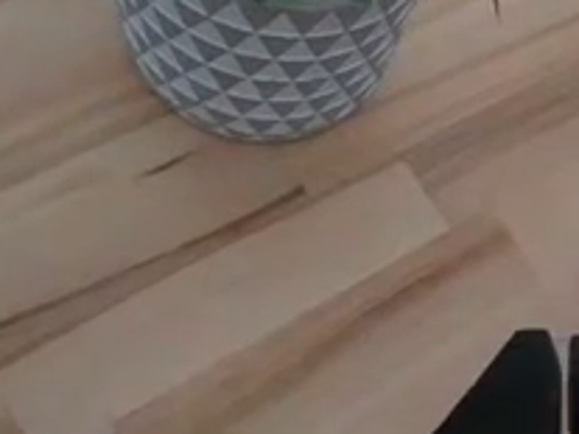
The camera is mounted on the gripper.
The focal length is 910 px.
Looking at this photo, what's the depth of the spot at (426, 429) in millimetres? 403 mm
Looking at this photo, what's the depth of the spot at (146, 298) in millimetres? 413 mm
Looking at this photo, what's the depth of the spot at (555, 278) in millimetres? 435 mm
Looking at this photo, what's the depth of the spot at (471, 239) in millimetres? 438 mm
